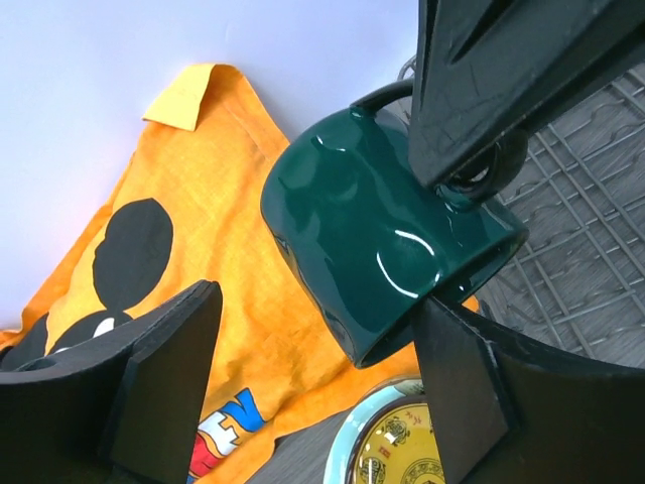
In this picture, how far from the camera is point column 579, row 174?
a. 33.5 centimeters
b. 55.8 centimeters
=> a
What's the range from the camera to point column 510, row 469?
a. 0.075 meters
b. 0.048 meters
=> a
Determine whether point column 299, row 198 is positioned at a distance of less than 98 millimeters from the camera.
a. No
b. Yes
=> a
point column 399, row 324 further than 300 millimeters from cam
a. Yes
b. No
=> b
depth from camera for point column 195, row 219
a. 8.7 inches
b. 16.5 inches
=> b
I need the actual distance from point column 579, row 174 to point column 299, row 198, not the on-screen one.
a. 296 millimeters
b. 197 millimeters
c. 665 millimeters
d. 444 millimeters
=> a
